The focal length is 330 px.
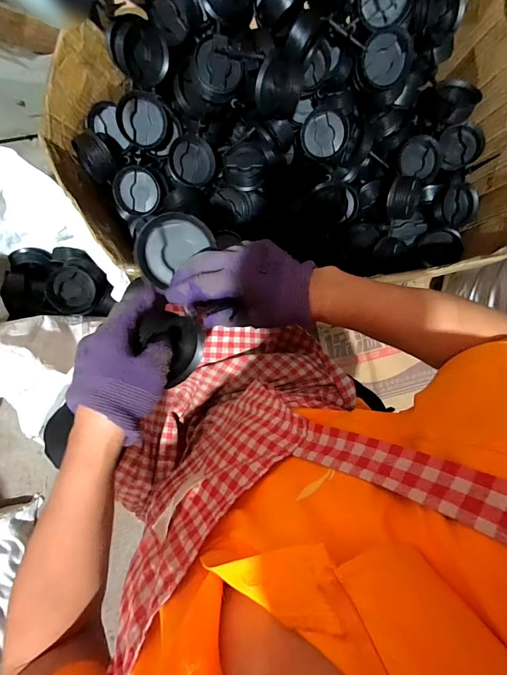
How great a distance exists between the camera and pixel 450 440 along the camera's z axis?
0.648ft

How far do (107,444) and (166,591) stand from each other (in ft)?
0.368

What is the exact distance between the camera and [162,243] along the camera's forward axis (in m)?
0.332

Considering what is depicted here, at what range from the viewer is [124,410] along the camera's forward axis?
0.264 m

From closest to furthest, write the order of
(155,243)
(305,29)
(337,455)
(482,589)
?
(482,589), (337,455), (155,243), (305,29)

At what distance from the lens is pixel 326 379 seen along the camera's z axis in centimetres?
43.4

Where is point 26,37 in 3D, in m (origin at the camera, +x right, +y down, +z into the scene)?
(-0.321, -0.425, 0.467)

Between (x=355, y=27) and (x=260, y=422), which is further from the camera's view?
(x=355, y=27)

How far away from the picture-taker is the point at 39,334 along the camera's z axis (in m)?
0.532

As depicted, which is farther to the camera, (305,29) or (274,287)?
(305,29)

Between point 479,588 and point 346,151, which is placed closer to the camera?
point 479,588

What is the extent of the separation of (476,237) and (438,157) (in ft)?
0.510

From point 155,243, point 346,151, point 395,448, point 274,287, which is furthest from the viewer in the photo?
point 346,151

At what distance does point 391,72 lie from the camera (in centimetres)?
51.6

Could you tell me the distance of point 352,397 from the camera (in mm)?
430

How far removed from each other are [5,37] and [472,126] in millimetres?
734

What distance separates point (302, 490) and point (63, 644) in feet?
0.770

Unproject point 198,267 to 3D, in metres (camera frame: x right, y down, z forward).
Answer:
(-0.052, -0.066, 0.309)

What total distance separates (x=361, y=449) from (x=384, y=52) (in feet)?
1.957

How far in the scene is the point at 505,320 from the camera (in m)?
0.295

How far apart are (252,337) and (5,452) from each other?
80.2 centimetres

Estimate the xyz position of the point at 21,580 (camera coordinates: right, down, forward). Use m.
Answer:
(-0.185, 0.194, 0.265)

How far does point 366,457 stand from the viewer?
0.208 m
